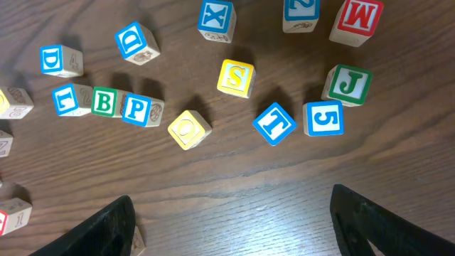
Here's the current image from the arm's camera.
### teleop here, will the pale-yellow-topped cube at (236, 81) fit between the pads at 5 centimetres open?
Yes

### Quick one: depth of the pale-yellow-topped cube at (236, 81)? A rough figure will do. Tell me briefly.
The depth of the pale-yellow-topped cube at (236, 81) is 22 centimetres.

